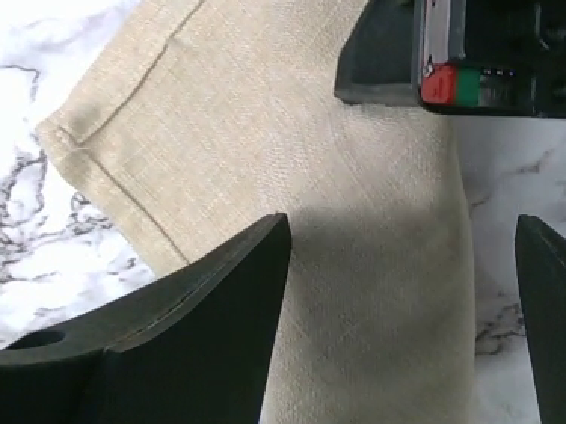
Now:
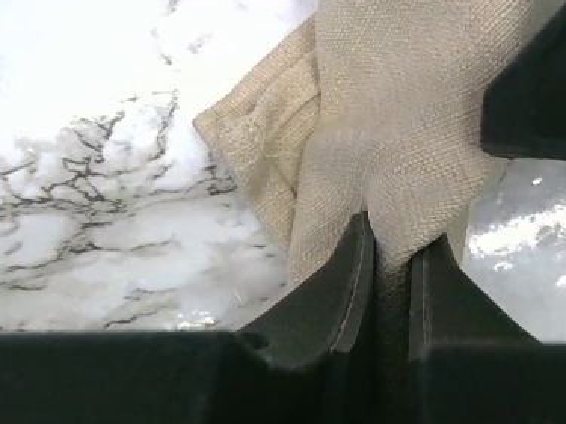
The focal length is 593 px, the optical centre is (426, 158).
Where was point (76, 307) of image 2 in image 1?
[6, 321]
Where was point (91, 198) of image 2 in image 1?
[4, 243]
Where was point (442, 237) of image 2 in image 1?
on the gripper
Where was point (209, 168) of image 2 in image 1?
[72, 215]
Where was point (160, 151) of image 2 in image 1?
[41, 205]
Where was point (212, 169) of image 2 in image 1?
[74, 216]
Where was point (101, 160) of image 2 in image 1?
[7, 215]
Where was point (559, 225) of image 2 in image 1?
hidden
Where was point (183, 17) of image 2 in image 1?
[40, 104]
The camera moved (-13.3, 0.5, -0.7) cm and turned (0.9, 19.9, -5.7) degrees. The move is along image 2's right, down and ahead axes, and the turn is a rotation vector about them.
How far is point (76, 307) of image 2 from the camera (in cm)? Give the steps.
In image 1: (6, 321)
Lens distortion: too large to triangulate
Depth by eye ≈ 15.8 cm
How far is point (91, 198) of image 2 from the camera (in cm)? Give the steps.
In image 1: (4, 243)
Lens distortion: too large to triangulate
Depth by eye ≈ 15.7 cm
